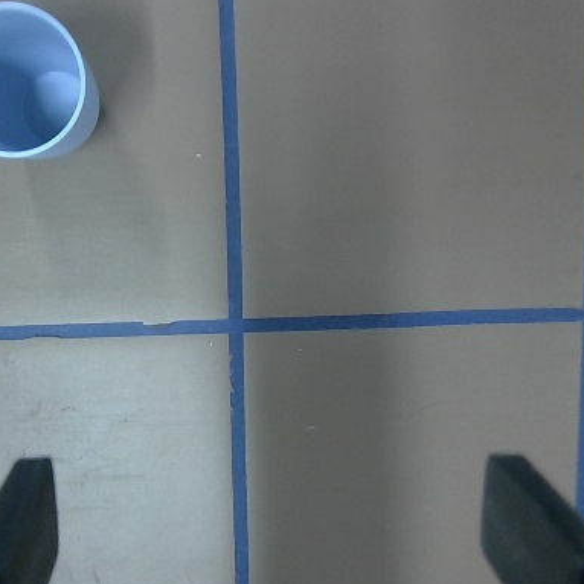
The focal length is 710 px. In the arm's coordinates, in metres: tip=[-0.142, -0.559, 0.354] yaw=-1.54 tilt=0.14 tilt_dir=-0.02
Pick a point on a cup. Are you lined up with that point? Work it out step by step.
Cup: at (16, 90)
Where the gripper would land: (242, 320)
Offset right in the image ≈ -0.147 m
Offset up in the image ≈ 0.156 m
Image right, in the arm's axes = (cos(yaw), sin(yaw)) = (cos(-1.54), sin(-1.54)) = (0.031, -1.000)
Image up, in the arm's axes = (-sin(yaw), cos(yaw)) = (1.000, 0.031)
Move = offset right * image right + offset up * image up = -0.147 * (0.031, -1.000) + 0.156 * (1.000, 0.031) = (0.151, 0.152) m
Goal = tip + move = (-0.142, -0.559) + (0.151, 0.152) = (0.009, -0.407) m
Length of the move = sqrt(0.151^2 + 0.152^2) = 0.214 m
Lined up (within 0.02 m)? 0.214 >= 0.02, so no
